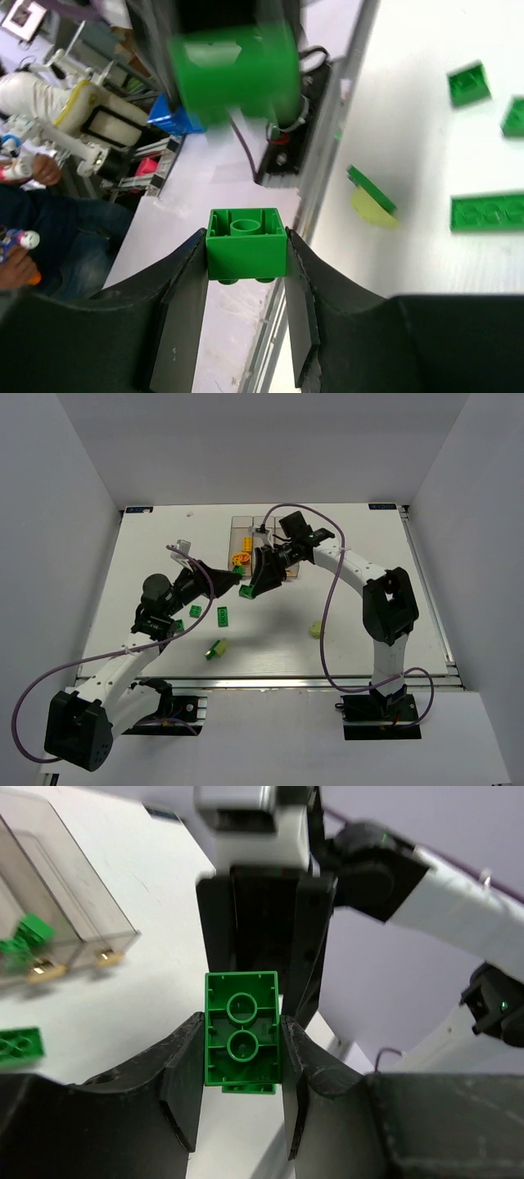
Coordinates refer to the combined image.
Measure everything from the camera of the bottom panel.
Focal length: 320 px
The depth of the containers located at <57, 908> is 35 cm.
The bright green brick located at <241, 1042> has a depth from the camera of 14 cm.
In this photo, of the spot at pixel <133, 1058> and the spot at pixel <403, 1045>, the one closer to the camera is the spot at pixel <133, 1058>.
